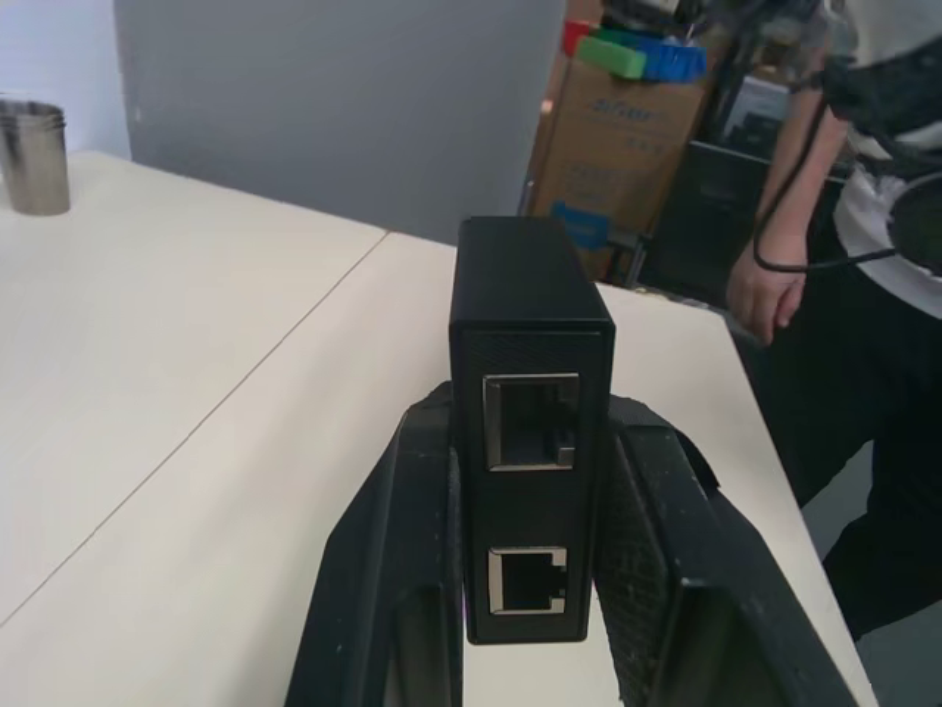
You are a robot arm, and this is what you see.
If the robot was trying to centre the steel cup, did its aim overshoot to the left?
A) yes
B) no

B

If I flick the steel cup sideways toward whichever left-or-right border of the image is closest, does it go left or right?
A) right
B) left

B

